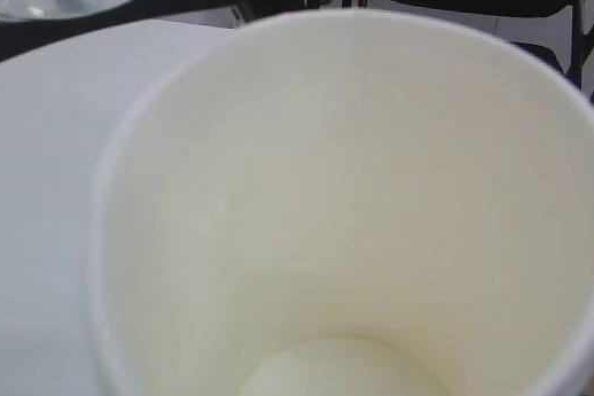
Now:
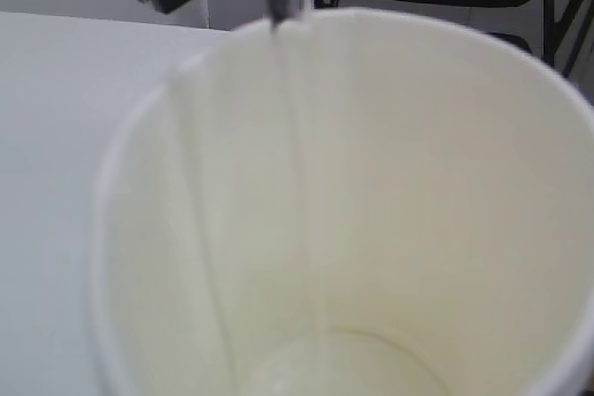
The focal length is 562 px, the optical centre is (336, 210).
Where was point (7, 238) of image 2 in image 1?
[38, 229]
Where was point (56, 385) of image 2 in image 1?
[82, 376]
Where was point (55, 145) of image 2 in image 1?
[87, 139]
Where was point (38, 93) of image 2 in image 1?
[71, 88]
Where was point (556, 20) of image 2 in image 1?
[585, 32]
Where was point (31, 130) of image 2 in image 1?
[64, 123]
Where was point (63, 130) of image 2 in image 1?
[95, 125]
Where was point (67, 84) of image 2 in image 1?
[99, 80]
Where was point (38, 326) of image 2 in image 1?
[65, 317]
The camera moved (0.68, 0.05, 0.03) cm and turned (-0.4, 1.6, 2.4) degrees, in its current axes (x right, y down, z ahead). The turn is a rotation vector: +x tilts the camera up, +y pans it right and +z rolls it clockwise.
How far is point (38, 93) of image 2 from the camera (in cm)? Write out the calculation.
Same point in image 1: (71, 88)
Lens distortion: small
Corrected for the turn = (71, 88) rotated by (0.4, -1.6, -2.4) degrees = (46, 94)
Shift in x = 46 − 38 = 8 px, too small to triangulate
Depth by eye ≈ 52.9 cm
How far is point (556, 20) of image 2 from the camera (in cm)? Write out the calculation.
Same point in image 1: (585, 32)
Lens distortion: small
Corrected for the turn = (585, 32) rotated by (0.4, -1.6, -2.4) degrees = (559, 20)
Shift in x = 559 − 556 = 3 px, too small to triangulate
Depth by eye ≈ 159.0 cm
